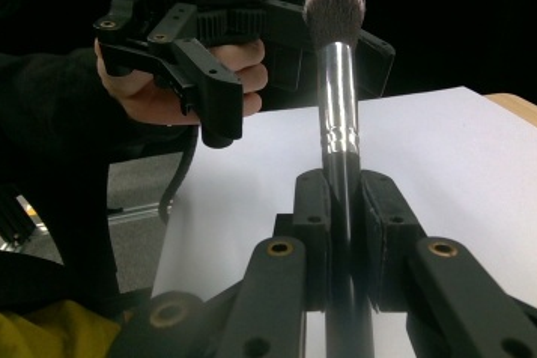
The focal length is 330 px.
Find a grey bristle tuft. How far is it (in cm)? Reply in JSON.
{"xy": [333, 14], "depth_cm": 10.6}
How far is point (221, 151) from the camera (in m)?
0.456
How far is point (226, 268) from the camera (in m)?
0.288
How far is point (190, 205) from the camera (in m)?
0.363
